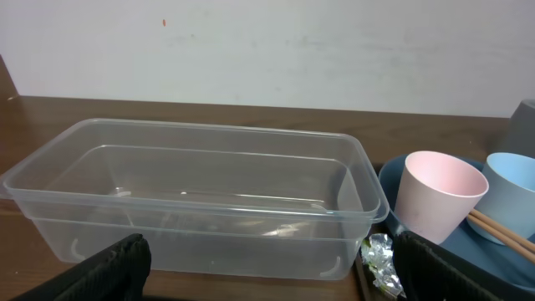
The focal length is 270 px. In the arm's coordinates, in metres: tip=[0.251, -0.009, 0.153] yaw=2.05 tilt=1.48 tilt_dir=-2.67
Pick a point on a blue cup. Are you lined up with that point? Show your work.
Blue cup: at (506, 204)
Where the gripper would land if it went straight down: below the picture
Gap right in the picture ~ 0.248 m
Gap up in the picture ~ 0.142 m
Picture right, in the arm's axes = (cos(yaw), sin(yaw)) = (cos(2.05), sin(2.05)) = (-0.461, 0.887)
Picture up, in the arm's axes = (-sin(yaw), cos(yaw)) = (-0.887, -0.461)
Move = gap right * picture right + gap up * picture up = 0.248 * (-0.461, 0.887) + 0.142 * (-0.887, -0.461) = (-0.240, 0.155) m
New position = tip + move = (0.251, -0.009) + (-0.240, 0.155) = (0.011, 0.146) m
Distance to move = sqrt((-0.240)**2 + 0.155**2) = 0.286 m
Lined up (within 0.02 m)? 0.286 >= 0.02, so no
